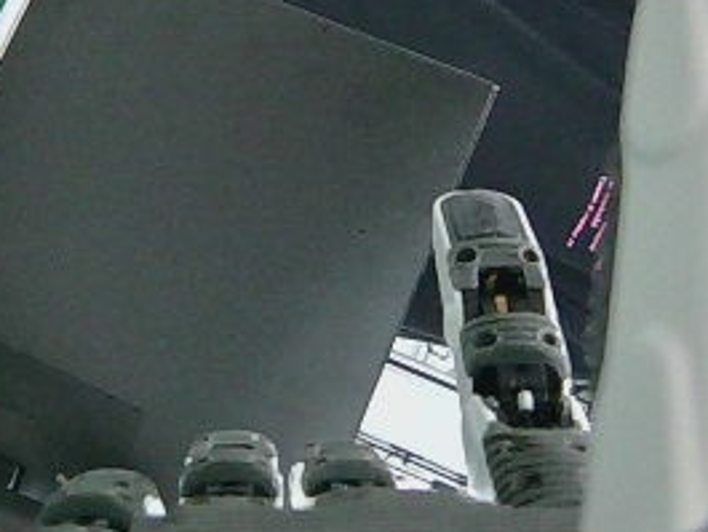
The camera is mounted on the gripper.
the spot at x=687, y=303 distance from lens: 3.1 inches
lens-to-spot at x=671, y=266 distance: 3.2 inches
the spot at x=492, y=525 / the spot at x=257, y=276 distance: 19.2 inches
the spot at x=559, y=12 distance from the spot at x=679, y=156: 50.2 inches
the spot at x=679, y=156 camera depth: 3.3 inches
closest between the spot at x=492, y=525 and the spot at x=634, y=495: the spot at x=634, y=495
